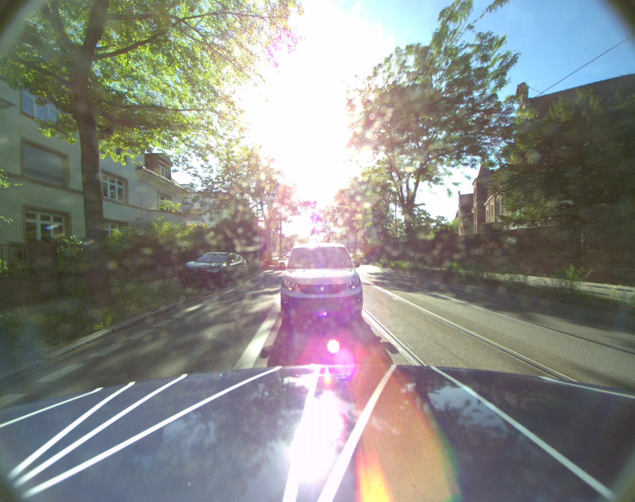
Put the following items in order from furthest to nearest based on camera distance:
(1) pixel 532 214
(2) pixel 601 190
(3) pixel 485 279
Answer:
1. (1) pixel 532 214
2. (2) pixel 601 190
3. (3) pixel 485 279

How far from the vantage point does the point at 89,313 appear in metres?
5.13

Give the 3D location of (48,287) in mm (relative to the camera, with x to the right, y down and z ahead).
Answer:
(-8561, 1068, 7056)

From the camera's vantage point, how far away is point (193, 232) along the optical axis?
1976 centimetres

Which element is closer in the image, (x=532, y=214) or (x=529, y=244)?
(x=529, y=244)

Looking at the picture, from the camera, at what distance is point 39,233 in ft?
36.7

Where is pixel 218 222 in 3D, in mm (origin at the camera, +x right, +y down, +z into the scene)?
(-14961, -4663, 33187)

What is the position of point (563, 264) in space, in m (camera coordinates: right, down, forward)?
(9.99, 0.47, 9.12)

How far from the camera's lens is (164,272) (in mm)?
12643

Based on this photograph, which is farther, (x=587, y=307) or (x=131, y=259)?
(x=131, y=259)

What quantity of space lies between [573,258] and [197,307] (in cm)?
1408

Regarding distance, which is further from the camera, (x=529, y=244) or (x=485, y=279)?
(x=529, y=244)

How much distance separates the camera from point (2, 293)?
6.00m

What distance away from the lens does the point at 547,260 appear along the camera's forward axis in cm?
972

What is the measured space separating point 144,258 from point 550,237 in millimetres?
19650

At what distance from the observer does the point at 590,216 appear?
8105 millimetres

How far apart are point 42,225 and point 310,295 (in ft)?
51.5

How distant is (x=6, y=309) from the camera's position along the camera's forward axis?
5975mm

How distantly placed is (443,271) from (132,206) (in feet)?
71.1

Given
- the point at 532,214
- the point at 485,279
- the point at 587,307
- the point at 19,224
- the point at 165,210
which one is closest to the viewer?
the point at 587,307

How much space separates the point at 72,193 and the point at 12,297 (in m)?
9.53

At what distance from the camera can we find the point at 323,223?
7697cm

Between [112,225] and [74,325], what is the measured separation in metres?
14.2
